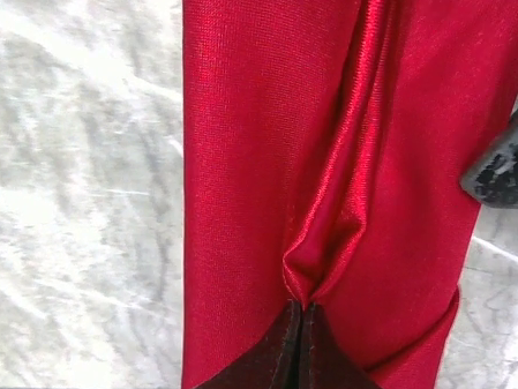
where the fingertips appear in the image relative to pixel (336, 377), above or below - Above.
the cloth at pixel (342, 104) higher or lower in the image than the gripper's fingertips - Higher.
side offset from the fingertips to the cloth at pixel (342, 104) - 12 mm to the right.
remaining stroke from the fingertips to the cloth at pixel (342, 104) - 37 mm.
